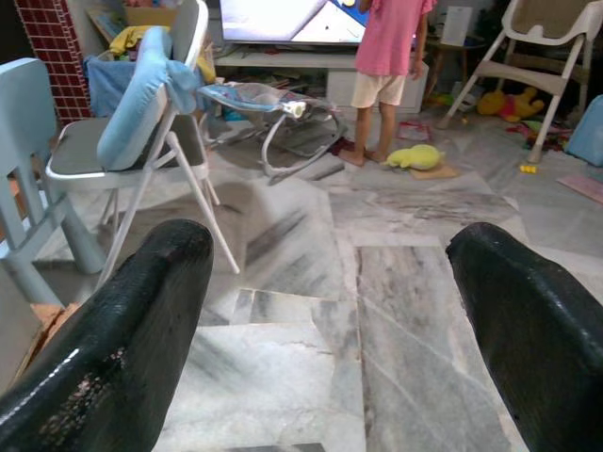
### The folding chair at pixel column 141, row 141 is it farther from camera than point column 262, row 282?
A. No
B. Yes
A. No

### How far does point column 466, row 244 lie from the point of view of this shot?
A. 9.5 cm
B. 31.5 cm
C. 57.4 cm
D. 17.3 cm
A. 9.5 cm

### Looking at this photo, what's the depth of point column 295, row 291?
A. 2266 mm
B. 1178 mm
B. 1178 mm

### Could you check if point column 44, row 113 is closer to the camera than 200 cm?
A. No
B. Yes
B. Yes

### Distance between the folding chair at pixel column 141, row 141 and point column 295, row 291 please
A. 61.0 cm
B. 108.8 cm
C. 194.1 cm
A. 61.0 cm

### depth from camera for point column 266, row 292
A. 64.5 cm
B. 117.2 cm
B. 117.2 cm

